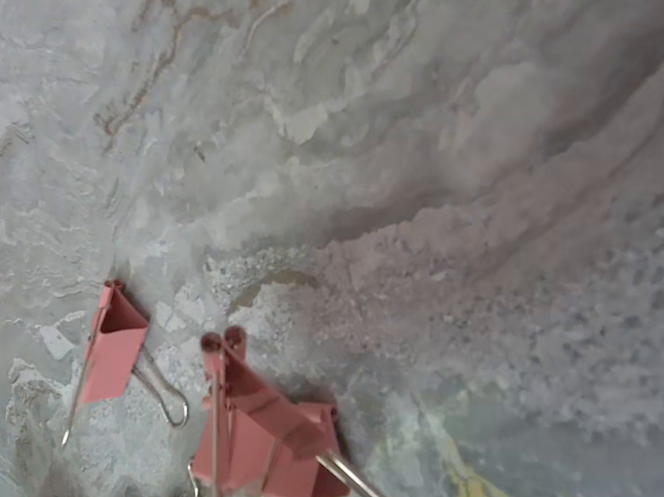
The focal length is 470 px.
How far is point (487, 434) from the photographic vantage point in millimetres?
120

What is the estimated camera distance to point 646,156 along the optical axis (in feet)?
0.31

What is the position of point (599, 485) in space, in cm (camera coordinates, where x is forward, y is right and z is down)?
(11.0, 5.3, 4.6)

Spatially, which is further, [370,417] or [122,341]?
[122,341]

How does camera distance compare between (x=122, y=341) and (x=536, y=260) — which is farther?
(x=122, y=341)

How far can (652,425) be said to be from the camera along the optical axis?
0.339ft

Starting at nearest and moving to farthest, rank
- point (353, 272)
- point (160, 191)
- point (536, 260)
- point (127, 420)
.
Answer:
point (536, 260), point (353, 272), point (160, 191), point (127, 420)

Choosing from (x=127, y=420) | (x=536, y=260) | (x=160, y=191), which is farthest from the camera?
(x=127, y=420)

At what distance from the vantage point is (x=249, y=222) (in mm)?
141

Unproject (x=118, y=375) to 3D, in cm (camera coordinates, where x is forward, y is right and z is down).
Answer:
(18.8, -9.3, 5.2)

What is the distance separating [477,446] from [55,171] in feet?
0.62

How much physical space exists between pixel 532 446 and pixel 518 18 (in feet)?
0.27

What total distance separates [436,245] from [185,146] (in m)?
0.08

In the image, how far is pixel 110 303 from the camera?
0.18 m

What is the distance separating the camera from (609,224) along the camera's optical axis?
3.89 inches

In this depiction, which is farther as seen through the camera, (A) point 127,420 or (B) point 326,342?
(A) point 127,420

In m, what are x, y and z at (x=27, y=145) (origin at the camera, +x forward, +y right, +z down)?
(0.200, -0.143, -0.046)

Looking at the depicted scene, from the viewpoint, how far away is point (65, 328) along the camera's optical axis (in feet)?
0.73

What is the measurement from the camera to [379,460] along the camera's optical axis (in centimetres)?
13.8

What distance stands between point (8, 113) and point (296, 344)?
0.18 meters

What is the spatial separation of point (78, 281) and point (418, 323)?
0.16 meters

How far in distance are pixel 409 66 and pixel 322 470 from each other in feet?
0.33

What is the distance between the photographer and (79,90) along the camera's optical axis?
16.9cm
